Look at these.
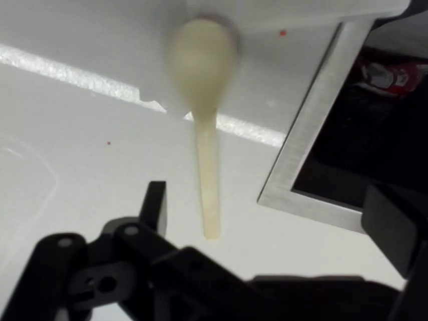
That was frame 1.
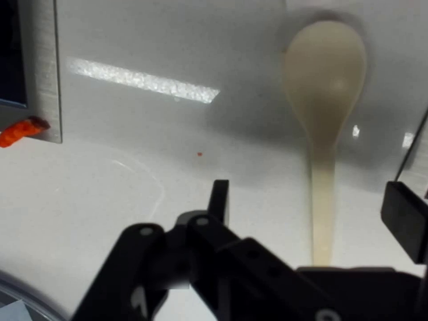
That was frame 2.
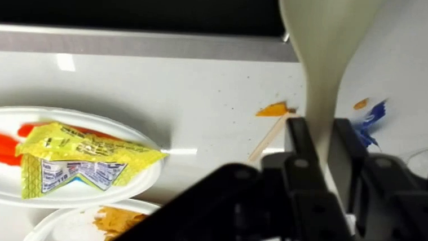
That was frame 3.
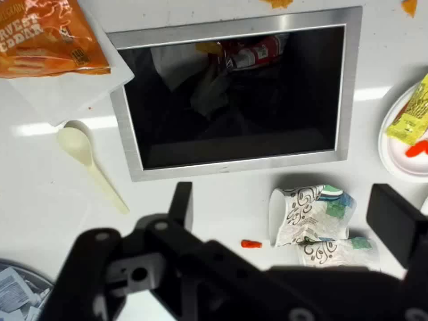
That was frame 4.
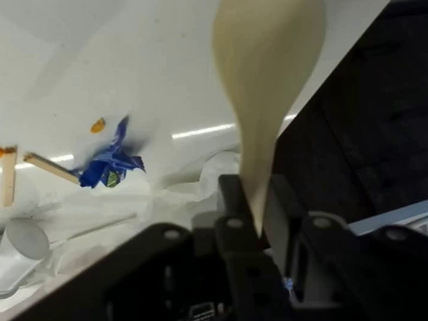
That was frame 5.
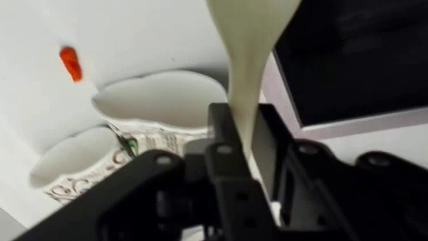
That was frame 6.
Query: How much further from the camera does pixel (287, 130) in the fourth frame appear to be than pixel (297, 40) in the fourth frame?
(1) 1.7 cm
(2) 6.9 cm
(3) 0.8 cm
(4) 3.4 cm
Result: 2
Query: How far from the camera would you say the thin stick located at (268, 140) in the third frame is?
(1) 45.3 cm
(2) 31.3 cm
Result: 2
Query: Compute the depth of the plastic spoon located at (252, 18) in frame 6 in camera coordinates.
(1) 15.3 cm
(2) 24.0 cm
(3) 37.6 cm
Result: 1
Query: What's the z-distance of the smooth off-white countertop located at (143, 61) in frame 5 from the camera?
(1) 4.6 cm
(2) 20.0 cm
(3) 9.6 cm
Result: 2
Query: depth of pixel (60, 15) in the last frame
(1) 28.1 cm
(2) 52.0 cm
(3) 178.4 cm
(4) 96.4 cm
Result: 1
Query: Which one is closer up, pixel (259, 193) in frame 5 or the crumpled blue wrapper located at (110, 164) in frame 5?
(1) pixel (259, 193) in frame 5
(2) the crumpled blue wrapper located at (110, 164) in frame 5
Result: 1
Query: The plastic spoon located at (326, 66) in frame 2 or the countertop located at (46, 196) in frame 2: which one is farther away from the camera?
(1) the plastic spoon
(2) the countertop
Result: 2
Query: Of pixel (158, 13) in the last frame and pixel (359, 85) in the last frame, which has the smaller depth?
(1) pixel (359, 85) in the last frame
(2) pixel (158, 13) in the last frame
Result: 2
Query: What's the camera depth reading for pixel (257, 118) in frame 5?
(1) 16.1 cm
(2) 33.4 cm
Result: 1
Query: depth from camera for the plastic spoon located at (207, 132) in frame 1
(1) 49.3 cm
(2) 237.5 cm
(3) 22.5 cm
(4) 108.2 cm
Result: 3
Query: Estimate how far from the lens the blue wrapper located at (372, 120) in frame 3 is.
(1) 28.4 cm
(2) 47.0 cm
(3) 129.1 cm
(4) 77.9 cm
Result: 1
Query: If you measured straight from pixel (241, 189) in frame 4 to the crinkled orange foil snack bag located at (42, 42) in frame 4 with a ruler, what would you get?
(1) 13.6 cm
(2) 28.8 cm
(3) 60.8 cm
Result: 2
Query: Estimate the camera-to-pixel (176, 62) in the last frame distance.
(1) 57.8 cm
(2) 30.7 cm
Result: 2
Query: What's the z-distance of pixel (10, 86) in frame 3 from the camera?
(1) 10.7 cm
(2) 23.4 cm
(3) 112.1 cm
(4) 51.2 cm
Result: 2
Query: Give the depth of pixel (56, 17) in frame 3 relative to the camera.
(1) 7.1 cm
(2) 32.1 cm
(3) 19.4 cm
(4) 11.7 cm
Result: 3
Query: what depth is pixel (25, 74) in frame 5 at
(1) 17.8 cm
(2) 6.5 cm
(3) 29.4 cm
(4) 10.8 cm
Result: 1
